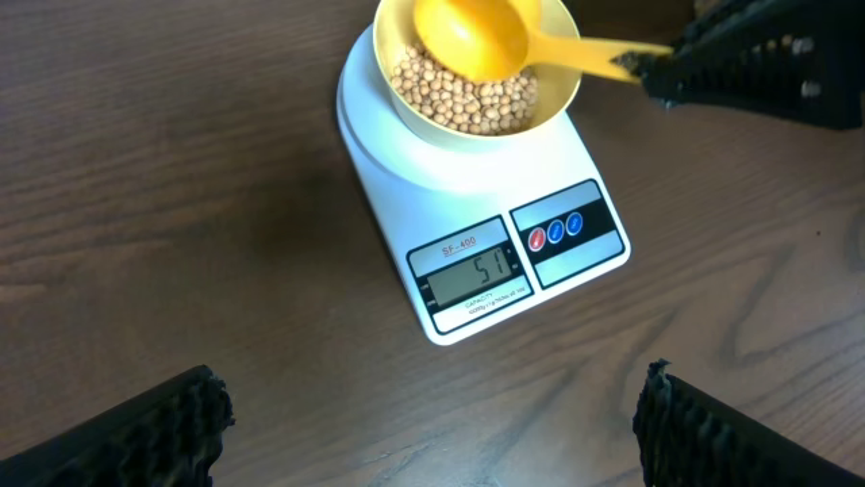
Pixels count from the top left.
Please report the distance between the fingertips and the scoop. Answer in mm. A rough figure will do. Write numbers in words. -> two hundred three millimetres
Please report the distance between the fingertips and the bowl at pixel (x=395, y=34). Answer in mm. A rough figure will do. Write numbers in words. -> two hundred twenty-seven millimetres
Please report the distance between the fingertips and the scale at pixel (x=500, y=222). Answer in mm. A rough figure will do. Write numbers in words. -> one hundred ninety-six millimetres
